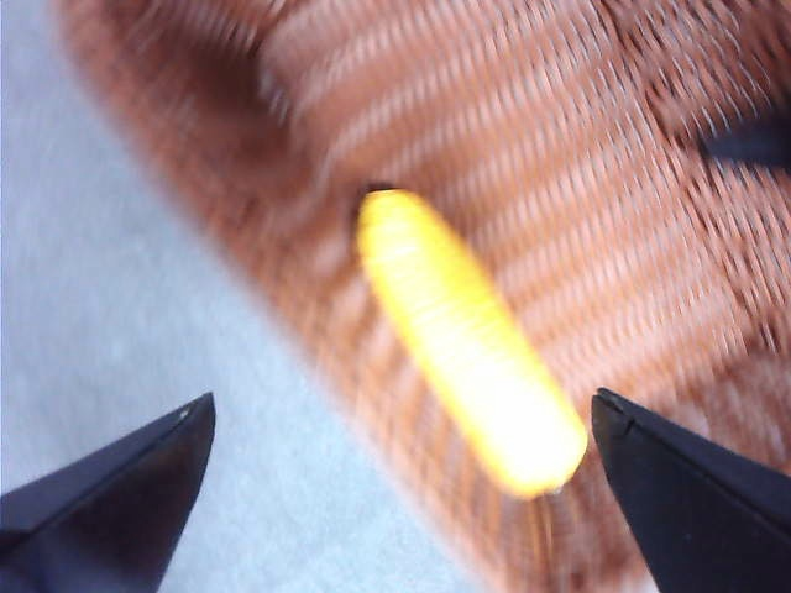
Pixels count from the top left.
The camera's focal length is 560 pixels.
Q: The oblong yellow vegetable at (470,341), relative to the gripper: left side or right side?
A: right
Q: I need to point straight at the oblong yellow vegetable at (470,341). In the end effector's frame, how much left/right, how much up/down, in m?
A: 0.03 right, then 0.05 down
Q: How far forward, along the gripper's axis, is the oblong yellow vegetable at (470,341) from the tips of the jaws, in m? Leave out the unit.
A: 0.14
